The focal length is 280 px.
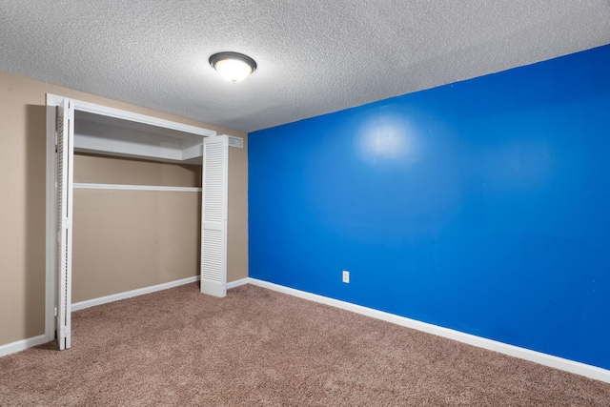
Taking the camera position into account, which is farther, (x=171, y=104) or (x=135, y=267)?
(x=135, y=267)

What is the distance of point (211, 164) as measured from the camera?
3.63 meters

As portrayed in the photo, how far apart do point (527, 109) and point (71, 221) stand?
367cm

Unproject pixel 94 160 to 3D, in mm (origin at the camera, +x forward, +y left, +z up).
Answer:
(3385, 2516, 513)

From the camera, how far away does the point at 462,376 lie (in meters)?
1.93

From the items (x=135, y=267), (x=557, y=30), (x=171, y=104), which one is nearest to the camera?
(x=557, y=30)

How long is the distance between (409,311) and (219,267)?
2241 mm

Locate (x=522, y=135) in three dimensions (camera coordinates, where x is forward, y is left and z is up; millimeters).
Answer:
(2176, -1676, 521)

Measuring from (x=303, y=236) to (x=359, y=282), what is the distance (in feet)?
2.94

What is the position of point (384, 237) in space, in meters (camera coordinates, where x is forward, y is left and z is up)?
(2.89, -0.81, -0.35)

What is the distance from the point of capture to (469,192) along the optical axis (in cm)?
241

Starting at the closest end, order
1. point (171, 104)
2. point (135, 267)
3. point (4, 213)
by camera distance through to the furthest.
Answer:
point (4, 213), point (171, 104), point (135, 267)

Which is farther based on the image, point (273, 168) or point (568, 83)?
point (273, 168)

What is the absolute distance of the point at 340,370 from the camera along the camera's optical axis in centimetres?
200

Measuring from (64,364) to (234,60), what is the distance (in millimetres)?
2521

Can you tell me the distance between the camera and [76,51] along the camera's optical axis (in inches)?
77.7

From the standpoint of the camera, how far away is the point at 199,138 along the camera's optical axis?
154 inches

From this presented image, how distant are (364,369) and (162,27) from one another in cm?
259

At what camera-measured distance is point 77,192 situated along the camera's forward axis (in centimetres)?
322

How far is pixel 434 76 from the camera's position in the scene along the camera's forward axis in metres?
2.36

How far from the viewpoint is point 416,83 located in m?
2.50

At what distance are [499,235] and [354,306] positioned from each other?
1578 mm

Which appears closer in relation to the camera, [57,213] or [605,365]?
[605,365]
